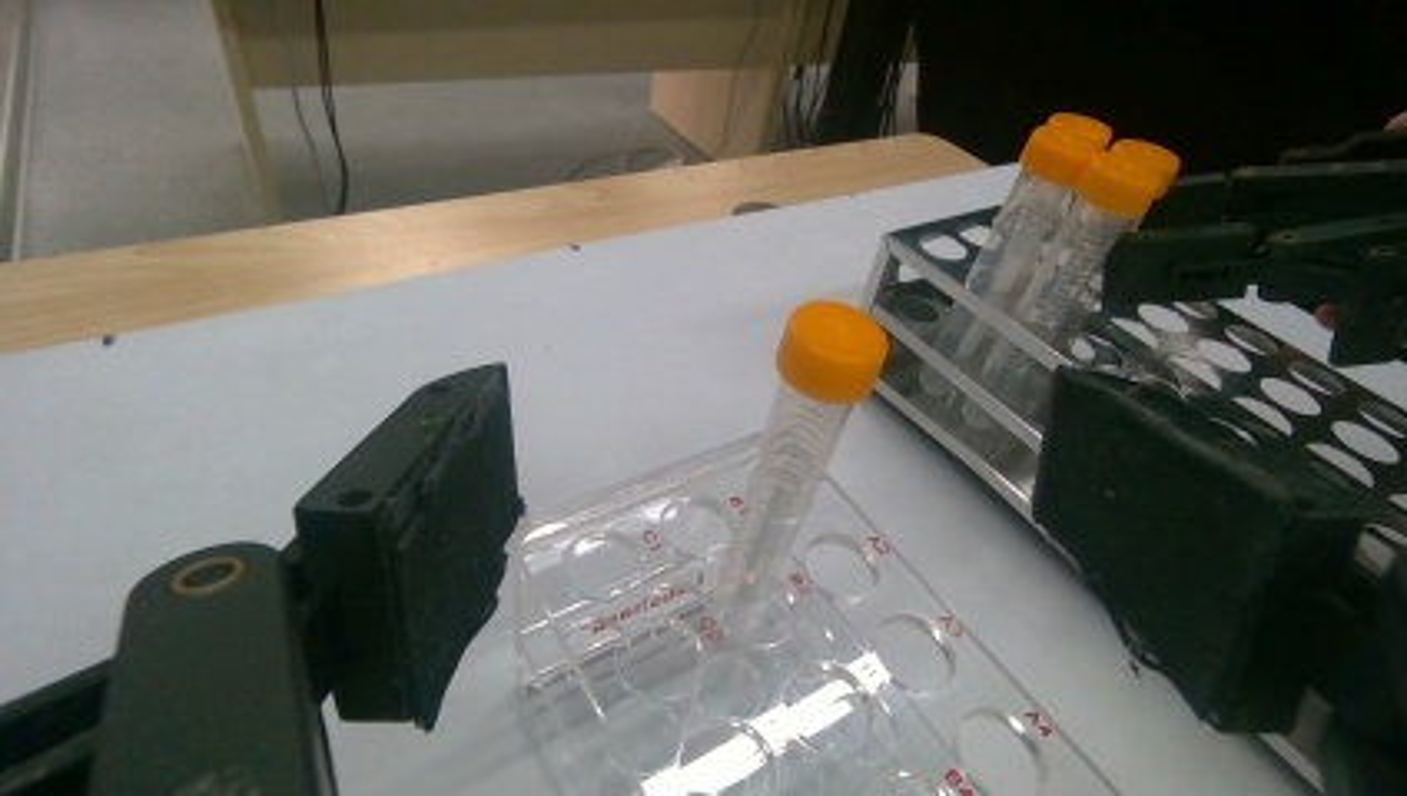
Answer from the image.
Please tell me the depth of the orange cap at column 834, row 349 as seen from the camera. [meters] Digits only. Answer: 0.140
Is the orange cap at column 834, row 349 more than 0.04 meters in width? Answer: no
